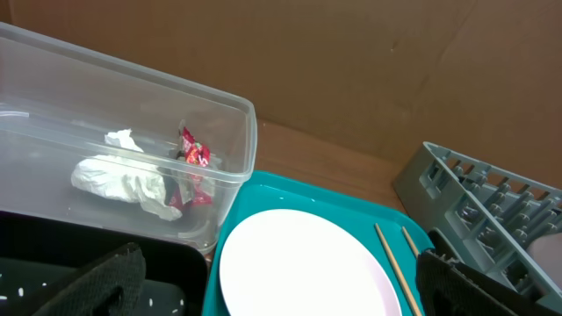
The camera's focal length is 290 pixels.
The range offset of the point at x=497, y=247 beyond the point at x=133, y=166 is 91 mm.
